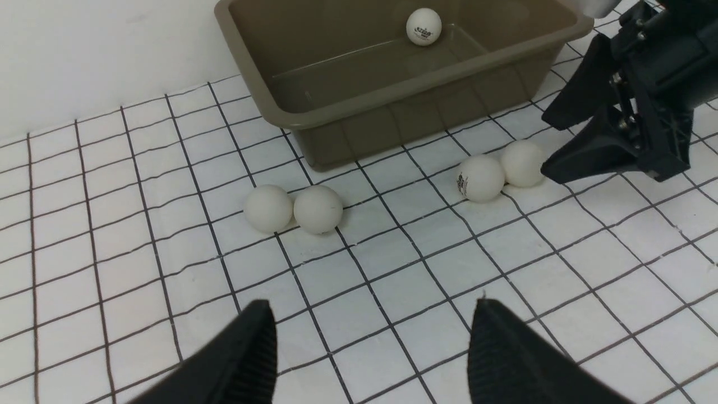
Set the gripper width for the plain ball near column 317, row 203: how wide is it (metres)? 0.040 metres
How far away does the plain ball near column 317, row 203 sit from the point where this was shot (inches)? 16.0 inches
